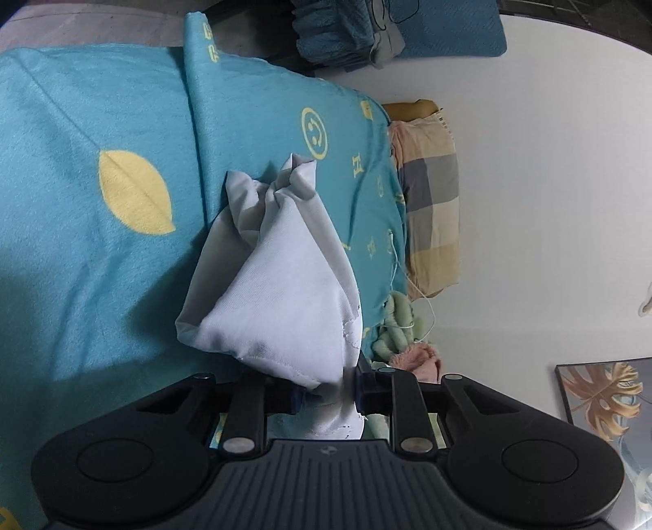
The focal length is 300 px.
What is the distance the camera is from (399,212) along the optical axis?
0.94 meters

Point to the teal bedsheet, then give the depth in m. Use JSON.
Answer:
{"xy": [89, 252], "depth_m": 0.116}

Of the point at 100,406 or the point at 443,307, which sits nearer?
the point at 100,406

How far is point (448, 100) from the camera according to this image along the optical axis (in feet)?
3.37

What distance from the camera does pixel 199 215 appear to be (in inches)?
7.60

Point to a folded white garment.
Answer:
[281,286]

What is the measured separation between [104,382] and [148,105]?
6.58 inches

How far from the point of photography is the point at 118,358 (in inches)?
5.14

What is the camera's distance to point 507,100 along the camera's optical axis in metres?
0.94

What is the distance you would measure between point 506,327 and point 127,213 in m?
1.69

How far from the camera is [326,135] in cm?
41.9

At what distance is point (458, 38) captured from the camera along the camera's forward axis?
2.758 feet

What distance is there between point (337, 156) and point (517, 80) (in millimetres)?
1093

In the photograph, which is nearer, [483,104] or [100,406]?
[100,406]

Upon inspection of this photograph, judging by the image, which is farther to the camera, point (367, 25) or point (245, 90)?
point (367, 25)

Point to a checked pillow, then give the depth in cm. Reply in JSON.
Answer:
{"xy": [431, 204], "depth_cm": 101.7}

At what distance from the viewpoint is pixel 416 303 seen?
1.52 metres

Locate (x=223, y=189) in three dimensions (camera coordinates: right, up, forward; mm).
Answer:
(-78, 70, 207)

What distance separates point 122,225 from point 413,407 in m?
0.16

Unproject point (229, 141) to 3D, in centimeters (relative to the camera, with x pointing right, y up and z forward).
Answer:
(-8.0, 11.5, 21.7)
